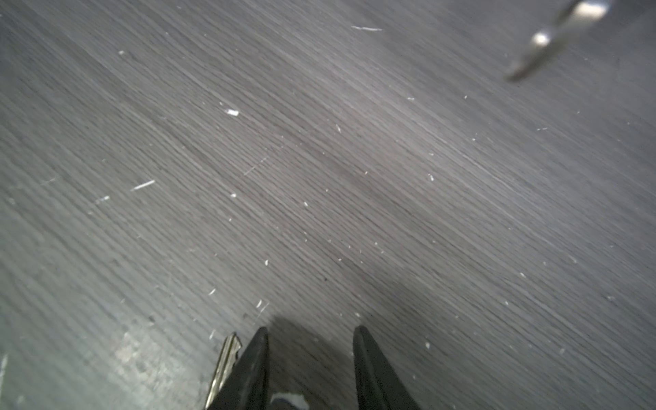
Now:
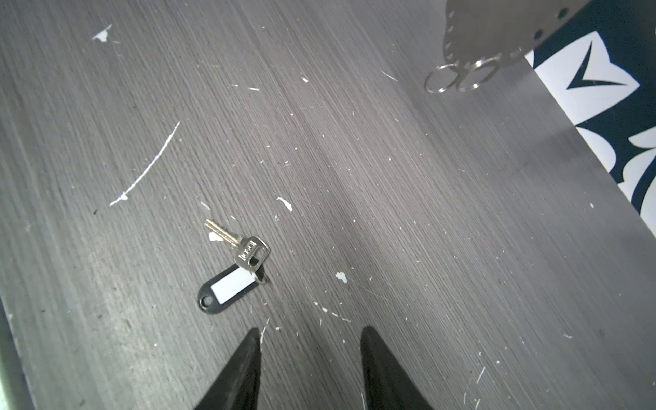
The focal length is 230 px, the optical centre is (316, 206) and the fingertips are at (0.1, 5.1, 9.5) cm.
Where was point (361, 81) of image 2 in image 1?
[327, 61]
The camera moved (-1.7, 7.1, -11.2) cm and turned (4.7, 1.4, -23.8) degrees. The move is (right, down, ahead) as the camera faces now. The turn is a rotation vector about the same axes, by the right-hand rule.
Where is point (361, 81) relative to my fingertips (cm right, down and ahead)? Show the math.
Same point in image 1: (327, 61)
Lens distortion: small, but non-square pixels can throw off triangulation
Depth by eye ≈ 26.8 cm
Right of the camera ≈ 5.3 cm
Down from the camera ≈ -13.7 cm
Offset = (right, down, depth) - fingertips = (5.3, -13.7, 26.8) - (0.1, 5.1, 9.5) = (5.2, -18.8, 17.3) cm
Between the fingers? no
